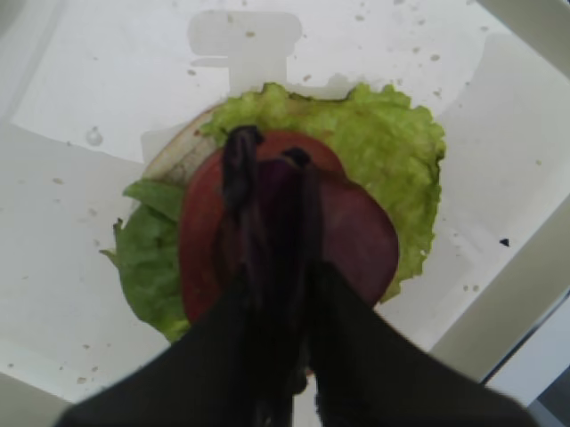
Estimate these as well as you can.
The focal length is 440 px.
Compute the lateral displacement of the tomato slice at (208,253) from the center of the fingertips.
A) right: 2.5 cm B) left: 2.5 cm
Answer: B
How much approach distance remains between the fingertips and the tomato slice at (208,253)?
A) 3.5 cm B) 1.9 cm
Answer: B
